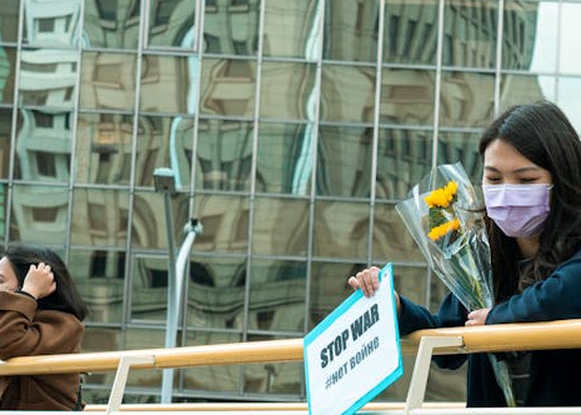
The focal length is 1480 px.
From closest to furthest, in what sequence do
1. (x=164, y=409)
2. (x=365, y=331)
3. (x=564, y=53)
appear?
(x=365, y=331)
(x=164, y=409)
(x=564, y=53)

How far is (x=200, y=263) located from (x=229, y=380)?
2.46m

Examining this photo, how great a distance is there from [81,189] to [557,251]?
27.2 metres

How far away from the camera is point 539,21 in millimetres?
30127

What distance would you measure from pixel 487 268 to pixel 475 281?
70 mm

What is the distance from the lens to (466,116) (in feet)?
99.3

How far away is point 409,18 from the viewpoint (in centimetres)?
3024

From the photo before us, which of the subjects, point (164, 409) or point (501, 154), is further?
point (164, 409)

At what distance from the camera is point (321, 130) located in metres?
30.1

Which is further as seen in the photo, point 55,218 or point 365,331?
point 55,218

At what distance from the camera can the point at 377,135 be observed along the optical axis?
3012 cm

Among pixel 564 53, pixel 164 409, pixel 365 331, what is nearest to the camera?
pixel 365 331

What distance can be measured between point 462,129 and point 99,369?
25982 millimetres

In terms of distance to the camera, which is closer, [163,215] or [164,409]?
[164,409]

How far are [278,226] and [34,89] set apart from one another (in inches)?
226

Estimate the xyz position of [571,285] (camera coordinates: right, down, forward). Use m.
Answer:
(0.66, 0.18, 3.44)

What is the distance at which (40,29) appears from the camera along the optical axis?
30.6 m

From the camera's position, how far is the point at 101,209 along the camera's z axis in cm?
3036

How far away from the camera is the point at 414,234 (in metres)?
3.99

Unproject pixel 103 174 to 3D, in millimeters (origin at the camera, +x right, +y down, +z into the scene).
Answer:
(-3817, -674, 30426)

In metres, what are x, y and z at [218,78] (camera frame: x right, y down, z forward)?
(-1.48, -2.64, 30.44)

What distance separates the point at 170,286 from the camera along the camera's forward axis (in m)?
26.4

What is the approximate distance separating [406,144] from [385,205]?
1341 millimetres
